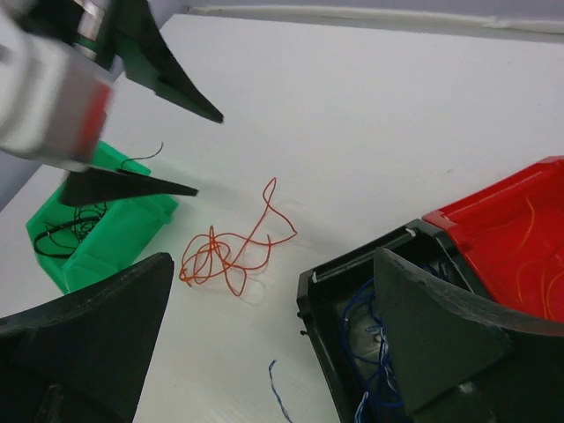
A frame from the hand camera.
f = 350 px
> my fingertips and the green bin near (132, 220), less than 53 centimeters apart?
yes
